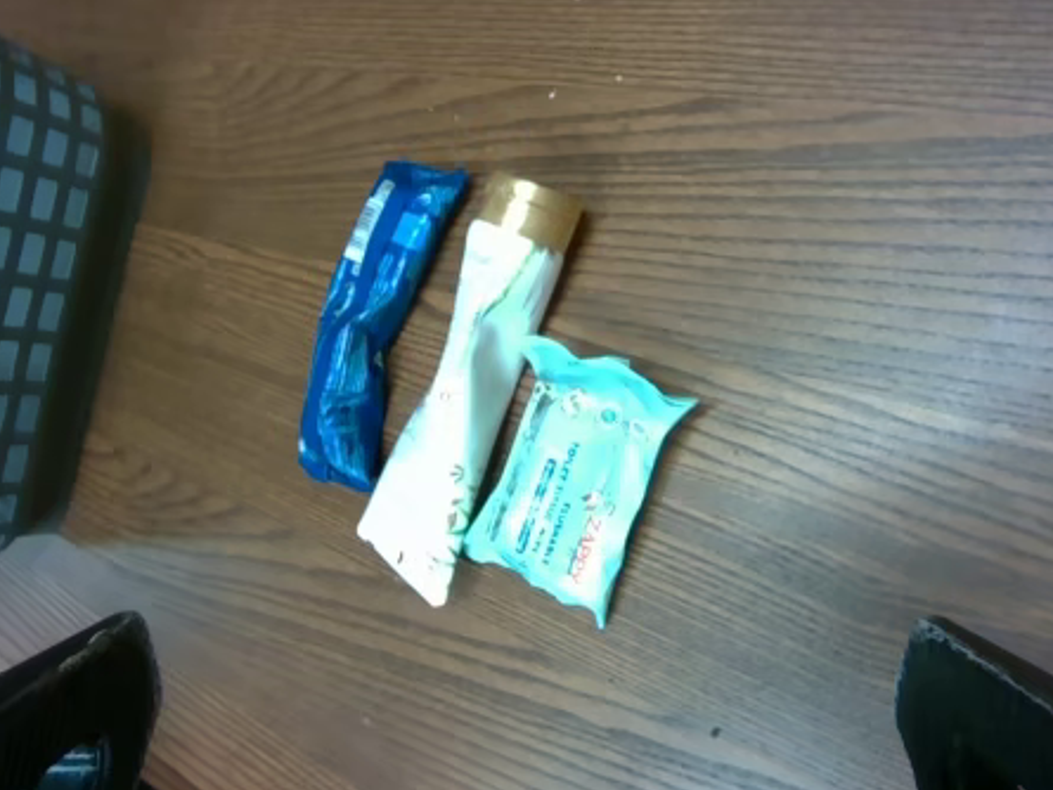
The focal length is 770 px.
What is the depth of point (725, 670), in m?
0.343
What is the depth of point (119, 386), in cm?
56.3
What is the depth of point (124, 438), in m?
0.555
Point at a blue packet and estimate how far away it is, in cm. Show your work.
Pixel: (417, 190)
Endpoints: (322, 481), (418, 166)
Size in pixels = sqrt((418 - 322)^2 + (481 - 166)^2) = 329 px
Physical size: about 18.6 cm
Depth = focal length * physical size / size in pixels = 770 * 18.6 / 329 = 43.5 cm
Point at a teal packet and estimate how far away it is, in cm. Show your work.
Pixel: (559, 512)
Endpoints: (525, 579), (617, 360)
Size in pixels = sqrt((617 - 525)^2 + (579 - 360)^2) = 238 px
Physical size: about 11.4 cm
Depth = focal length * physical size / size in pixels = 770 * 11.4 / 238 = 36.9 cm
